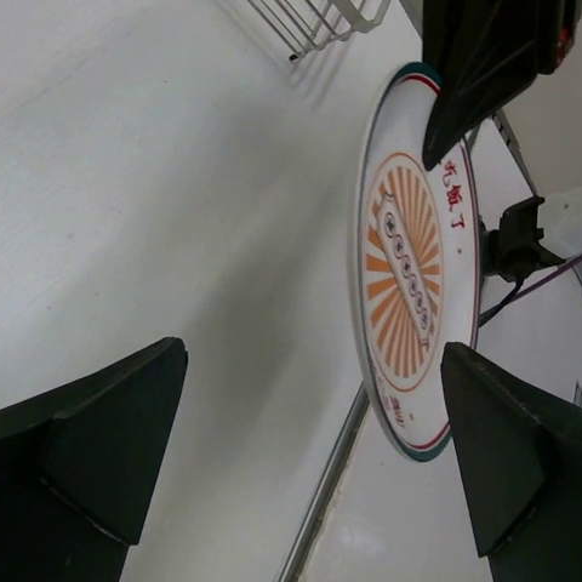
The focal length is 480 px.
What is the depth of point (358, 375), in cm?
51.2
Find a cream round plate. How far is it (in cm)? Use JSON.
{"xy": [414, 229], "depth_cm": 23.4}
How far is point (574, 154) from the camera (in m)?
0.820
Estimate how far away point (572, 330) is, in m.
0.958
